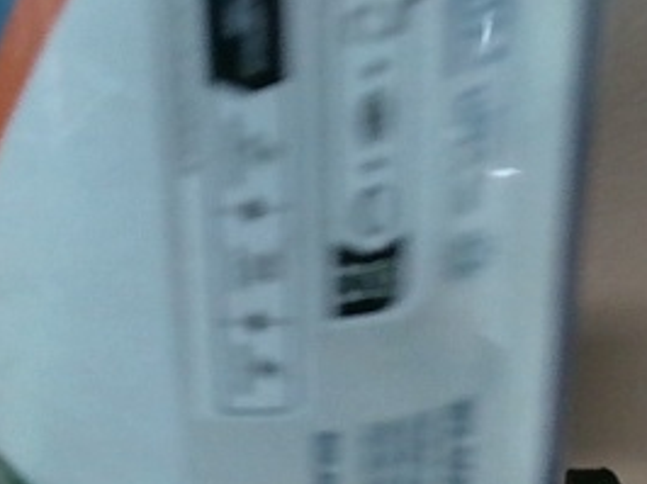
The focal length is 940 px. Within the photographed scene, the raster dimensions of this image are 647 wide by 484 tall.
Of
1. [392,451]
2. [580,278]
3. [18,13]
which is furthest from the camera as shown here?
[580,278]

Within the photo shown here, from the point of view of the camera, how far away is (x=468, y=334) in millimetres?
101

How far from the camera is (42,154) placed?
0.086 m

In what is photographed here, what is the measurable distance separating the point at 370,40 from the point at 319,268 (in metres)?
0.023

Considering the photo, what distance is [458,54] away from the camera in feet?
0.287

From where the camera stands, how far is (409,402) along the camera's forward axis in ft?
0.331

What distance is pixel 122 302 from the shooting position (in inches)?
3.61

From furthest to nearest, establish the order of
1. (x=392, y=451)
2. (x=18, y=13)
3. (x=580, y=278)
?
(x=580, y=278), (x=392, y=451), (x=18, y=13)

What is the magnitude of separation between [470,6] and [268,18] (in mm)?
20

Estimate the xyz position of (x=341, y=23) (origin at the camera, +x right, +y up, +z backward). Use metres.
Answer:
(0.002, 0.019, -0.082)

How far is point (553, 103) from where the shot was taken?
0.104m

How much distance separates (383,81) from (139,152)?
0.90 inches

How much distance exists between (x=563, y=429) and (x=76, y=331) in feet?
0.355

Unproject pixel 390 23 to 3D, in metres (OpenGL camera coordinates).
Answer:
(0.006, 0.020, -0.083)

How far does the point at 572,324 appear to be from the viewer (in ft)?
0.493

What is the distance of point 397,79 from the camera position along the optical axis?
86mm

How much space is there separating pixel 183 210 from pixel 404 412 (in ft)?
0.108

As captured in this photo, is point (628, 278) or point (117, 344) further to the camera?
point (628, 278)

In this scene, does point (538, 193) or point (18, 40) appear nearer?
point (18, 40)

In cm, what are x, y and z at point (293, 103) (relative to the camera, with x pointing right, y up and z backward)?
(-0.3, 1.3, -8.4)

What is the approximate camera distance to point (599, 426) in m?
0.177

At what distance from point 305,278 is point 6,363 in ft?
0.107

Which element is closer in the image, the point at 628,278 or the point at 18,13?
the point at 18,13
